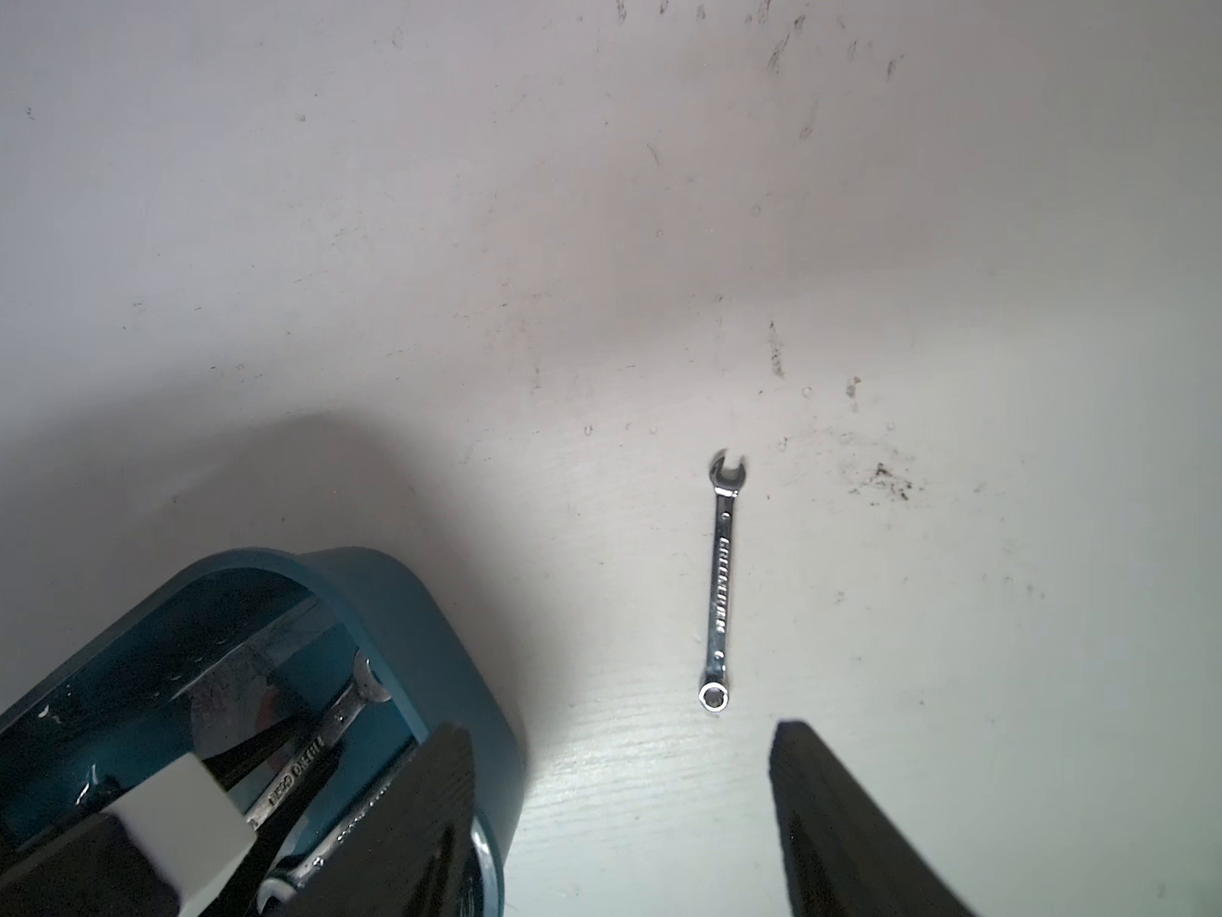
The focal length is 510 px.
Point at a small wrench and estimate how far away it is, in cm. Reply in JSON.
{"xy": [725, 485], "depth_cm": 21.4}
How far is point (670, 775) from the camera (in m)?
0.223
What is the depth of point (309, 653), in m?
0.238
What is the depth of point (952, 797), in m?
0.208
